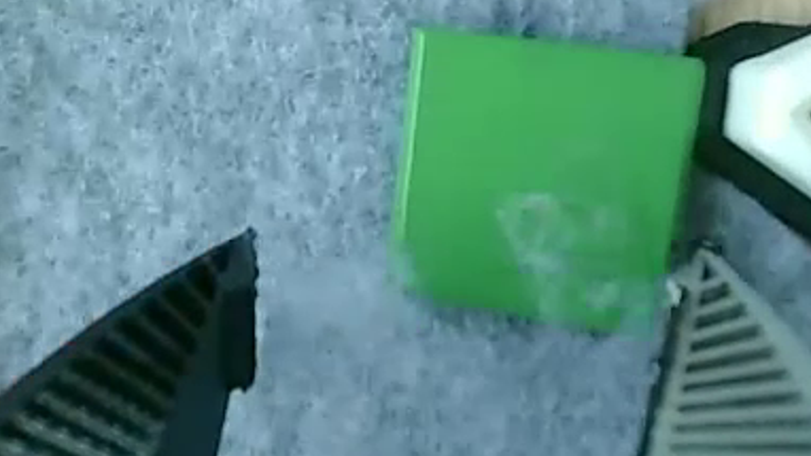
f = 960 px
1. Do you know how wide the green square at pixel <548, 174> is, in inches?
1.3
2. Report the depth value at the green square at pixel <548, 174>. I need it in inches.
4.6
